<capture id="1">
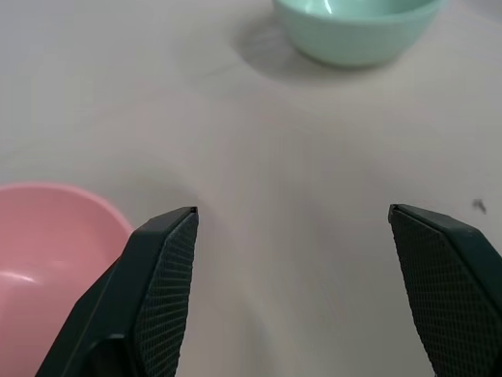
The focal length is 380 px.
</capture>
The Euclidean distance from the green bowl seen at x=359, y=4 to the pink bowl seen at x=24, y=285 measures 0.332 meters.
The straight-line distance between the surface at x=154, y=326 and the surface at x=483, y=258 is 0.060 meters.
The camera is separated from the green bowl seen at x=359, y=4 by 0.334 meters.
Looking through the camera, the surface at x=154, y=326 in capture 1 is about 0.066 meters away.
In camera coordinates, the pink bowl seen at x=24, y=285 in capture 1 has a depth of 0.193 meters.
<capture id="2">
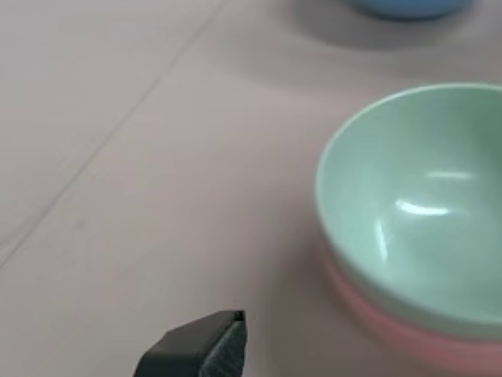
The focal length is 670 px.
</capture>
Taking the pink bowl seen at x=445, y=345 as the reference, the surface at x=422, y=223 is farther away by 0.086 meters.
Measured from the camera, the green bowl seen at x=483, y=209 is 0.321 meters away.
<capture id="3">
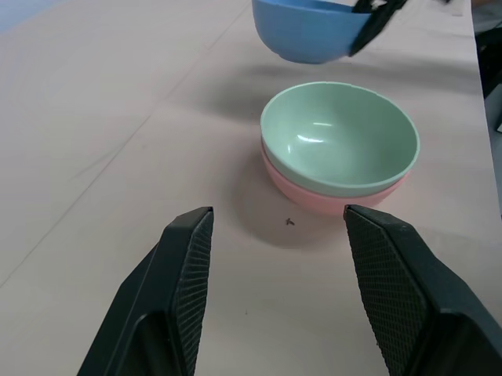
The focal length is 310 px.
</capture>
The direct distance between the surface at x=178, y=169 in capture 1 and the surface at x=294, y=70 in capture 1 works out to 0.130 meters.
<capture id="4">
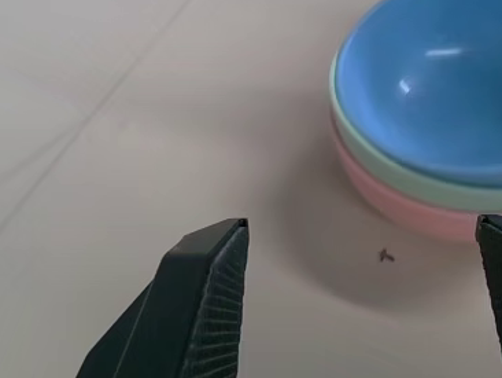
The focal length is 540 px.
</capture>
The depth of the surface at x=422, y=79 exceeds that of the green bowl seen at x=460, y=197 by 0.077 meters.
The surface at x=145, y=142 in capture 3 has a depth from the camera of 0.346 meters.
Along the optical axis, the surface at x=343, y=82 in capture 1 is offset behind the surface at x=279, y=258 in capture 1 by 0.093 meters.
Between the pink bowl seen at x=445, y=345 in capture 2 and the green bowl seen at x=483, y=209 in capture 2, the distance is 0.107 meters.
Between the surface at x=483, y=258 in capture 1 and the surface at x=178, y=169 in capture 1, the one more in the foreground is the surface at x=483, y=258 in capture 1.
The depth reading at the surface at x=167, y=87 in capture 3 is 0.413 meters.
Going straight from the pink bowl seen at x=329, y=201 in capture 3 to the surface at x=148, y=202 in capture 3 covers 0.170 meters.
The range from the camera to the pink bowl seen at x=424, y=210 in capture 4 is 0.229 meters.
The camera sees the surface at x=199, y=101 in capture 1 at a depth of 0.290 meters.
